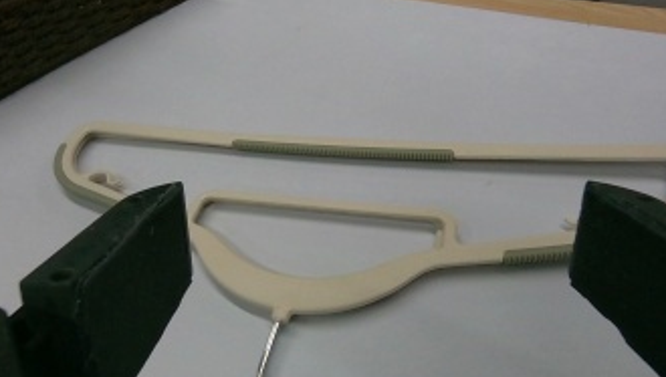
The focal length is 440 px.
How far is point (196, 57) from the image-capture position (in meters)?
0.41

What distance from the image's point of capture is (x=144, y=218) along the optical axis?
78mm

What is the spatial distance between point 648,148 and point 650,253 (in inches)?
8.66

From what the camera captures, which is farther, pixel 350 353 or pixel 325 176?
pixel 325 176

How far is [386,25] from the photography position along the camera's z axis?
16.23 inches

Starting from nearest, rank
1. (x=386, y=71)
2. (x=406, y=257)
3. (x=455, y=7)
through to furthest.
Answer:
(x=406, y=257) < (x=386, y=71) < (x=455, y=7)

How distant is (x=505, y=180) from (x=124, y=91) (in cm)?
32.5

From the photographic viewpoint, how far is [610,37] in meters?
0.35

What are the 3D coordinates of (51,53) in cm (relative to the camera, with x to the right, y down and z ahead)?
(-27.1, -13.0, 41.9)

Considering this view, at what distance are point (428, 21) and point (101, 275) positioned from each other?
1.320 ft

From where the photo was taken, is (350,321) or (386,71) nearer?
(350,321)

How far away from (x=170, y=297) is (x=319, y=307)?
0.13 meters

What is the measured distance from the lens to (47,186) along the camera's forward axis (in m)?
0.31

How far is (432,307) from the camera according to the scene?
0.21 m

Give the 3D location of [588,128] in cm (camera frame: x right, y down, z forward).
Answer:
(16.5, -3.9, 27.7)

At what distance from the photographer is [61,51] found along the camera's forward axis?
1.400 ft

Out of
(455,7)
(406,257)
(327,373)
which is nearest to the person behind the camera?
(327,373)

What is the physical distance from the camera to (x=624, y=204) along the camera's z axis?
0.265ft

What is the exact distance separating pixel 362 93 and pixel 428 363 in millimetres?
211

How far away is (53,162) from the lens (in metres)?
0.33

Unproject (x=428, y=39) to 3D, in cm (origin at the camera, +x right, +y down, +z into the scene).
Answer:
(8.5, -13.3, 38.4)

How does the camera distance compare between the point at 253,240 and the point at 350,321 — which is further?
the point at 253,240

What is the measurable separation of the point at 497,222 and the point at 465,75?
5.78 inches
